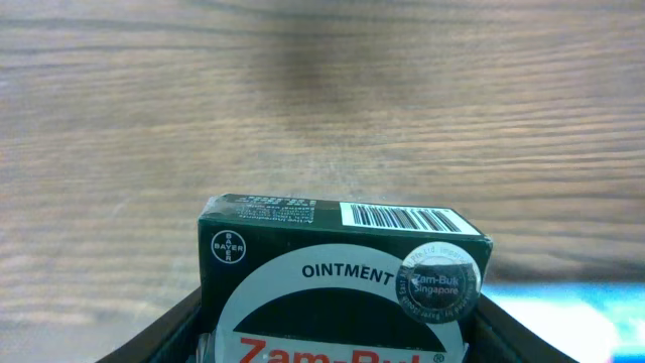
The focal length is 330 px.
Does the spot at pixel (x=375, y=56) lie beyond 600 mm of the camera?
No.

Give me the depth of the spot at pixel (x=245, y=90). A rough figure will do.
About 242 mm.

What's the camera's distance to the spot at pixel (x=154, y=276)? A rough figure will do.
About 248 mm.

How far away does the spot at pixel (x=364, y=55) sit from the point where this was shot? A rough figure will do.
About 240 mm.

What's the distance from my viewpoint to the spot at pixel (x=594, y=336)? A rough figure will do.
About 247 mm.

